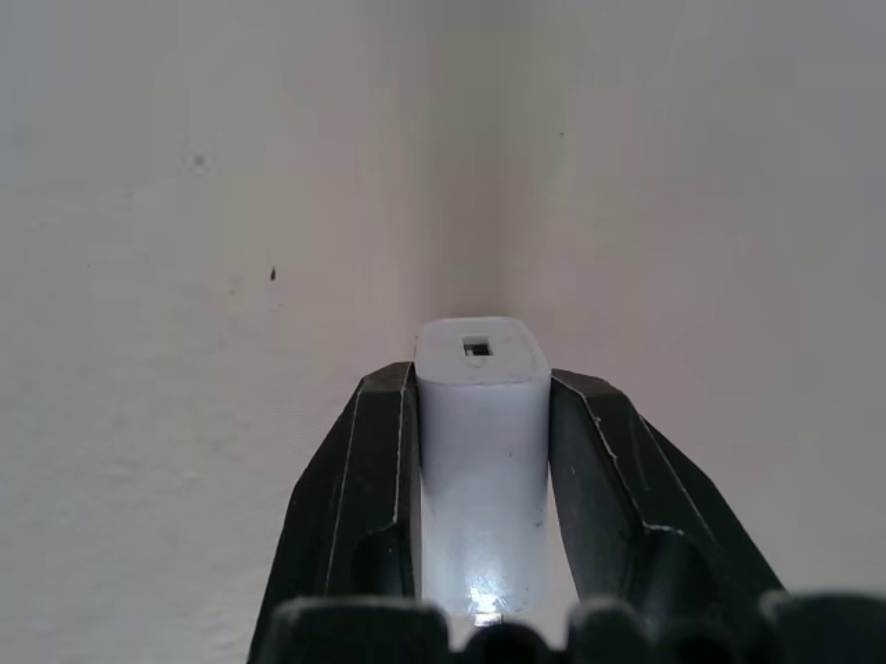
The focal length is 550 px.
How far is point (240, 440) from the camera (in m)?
0.144
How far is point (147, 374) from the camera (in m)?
0.136
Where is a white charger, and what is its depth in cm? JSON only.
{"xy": [482, 415], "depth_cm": 8.8}
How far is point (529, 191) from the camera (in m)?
0.132
